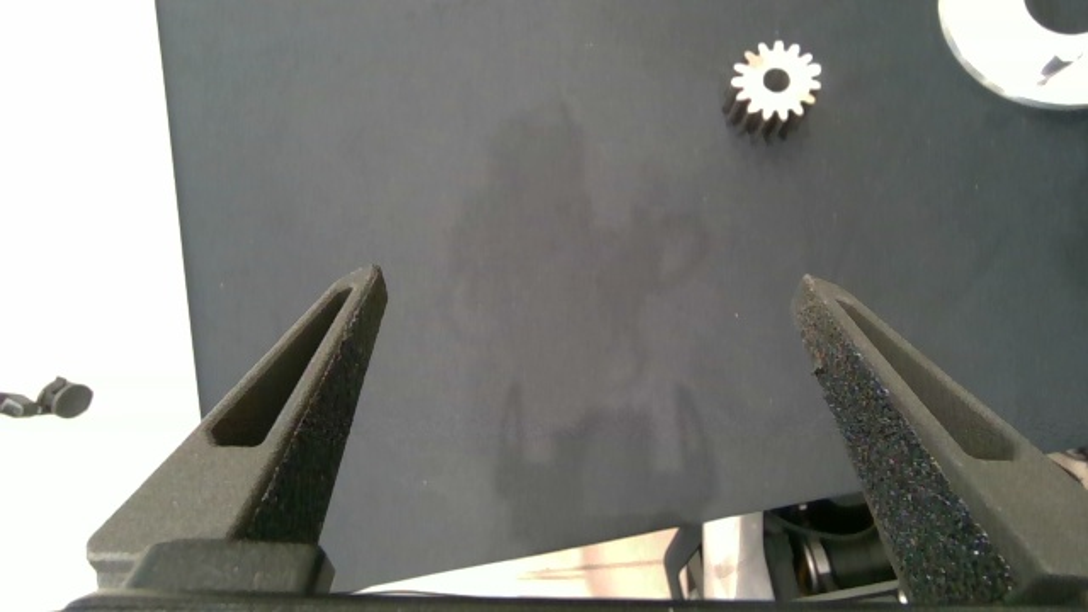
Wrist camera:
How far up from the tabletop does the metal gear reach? I'd say 31 mm.
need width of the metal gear The metal gear: about 48 mm.
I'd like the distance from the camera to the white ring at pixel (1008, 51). The depth is 339 mm.
